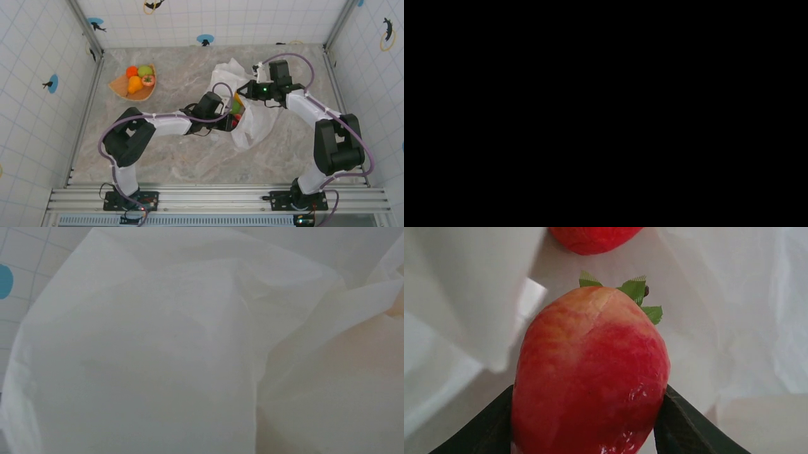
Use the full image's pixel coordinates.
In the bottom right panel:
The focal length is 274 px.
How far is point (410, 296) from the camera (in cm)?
11.5
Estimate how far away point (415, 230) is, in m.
0.119
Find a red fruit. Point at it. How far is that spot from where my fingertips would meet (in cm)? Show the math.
Where the fingertips would meet: pixel (588, 398), depth ≈ 9.6 cm
Red fruit: pixel (589, 380), depth ≈ 7.3 cm
Ahead = object depth - fingertip depth = 7.3 - 9.6 = -2.3 cm
Right of the fingertips ≈ 0.0 cm
Down from the fingertips ≈ -1.3 cm
Distance = sqrt(ahead^2 + right^2 + down^2) = sqrt((-2.3)^2 + 0.0^2 + (-1.3)^2) = 2.6 cm
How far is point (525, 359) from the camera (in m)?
0.083
